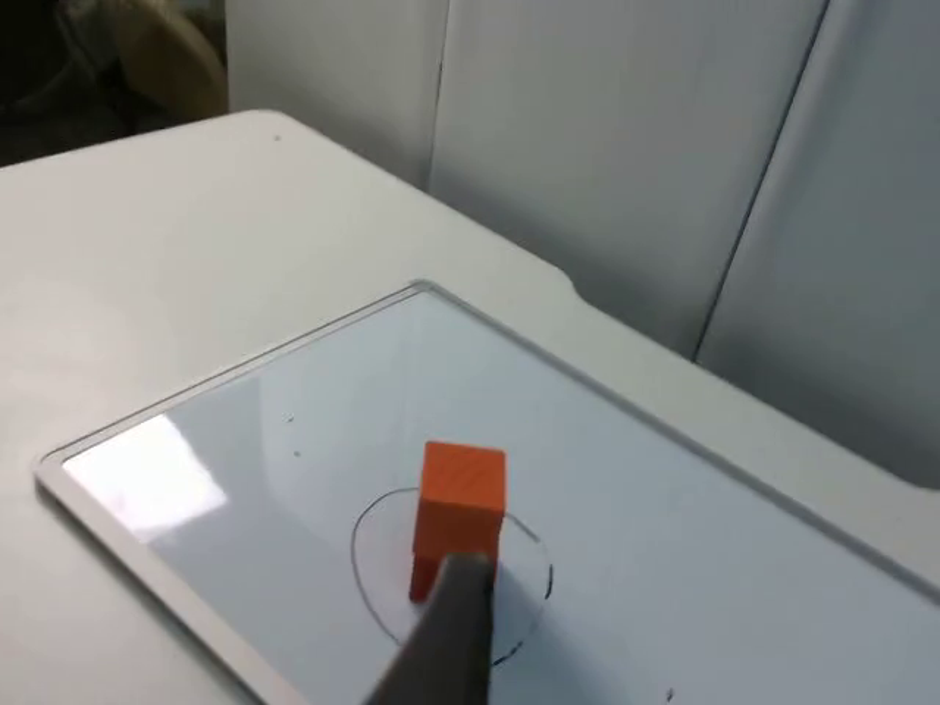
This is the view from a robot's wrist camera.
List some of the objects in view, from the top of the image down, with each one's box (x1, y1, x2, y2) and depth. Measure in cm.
- whiteboard: [40, 286, 940, 705], 60.3 cm
- orange block: [410, 442, 505, 602], 49.4 cm

